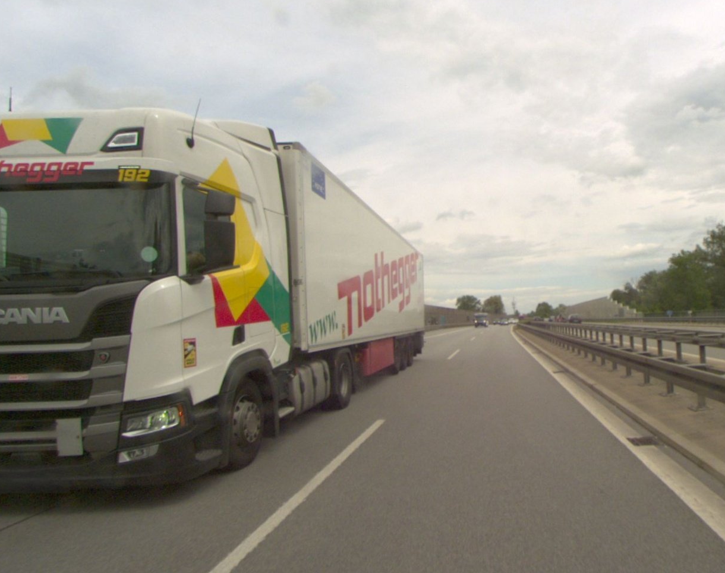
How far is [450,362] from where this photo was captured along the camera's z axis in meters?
19.2

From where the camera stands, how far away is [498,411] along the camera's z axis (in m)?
8.97

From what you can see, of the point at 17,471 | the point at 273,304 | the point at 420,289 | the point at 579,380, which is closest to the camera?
the point at 17,471

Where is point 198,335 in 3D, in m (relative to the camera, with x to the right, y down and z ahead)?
(-1.40, 0.46, 5.39)

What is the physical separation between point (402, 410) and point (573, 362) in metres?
8.02

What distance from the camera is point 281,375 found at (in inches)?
275

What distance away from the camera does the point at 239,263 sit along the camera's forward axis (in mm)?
6288

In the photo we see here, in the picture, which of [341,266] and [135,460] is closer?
[135,460]

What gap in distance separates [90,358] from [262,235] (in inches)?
92.8

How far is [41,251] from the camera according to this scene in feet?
22.8

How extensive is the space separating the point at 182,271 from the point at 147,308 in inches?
18.2

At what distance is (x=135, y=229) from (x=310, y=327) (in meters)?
2.38

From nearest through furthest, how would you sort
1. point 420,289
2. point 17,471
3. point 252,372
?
point 17,471
point 252,372
point 420,289

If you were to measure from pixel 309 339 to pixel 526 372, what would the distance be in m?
8.81

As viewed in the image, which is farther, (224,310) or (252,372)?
(252,372)

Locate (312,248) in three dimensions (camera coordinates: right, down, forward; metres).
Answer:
(-0.63, -0.53, 8.23)

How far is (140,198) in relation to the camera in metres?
5.14

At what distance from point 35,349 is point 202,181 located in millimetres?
1994

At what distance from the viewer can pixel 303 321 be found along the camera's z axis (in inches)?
307

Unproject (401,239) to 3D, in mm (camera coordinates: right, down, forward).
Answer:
(1247, -1317, 15831)

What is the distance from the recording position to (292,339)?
760cm

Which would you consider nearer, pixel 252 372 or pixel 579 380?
pixel 252 372

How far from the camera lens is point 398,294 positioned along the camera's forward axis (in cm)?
1505
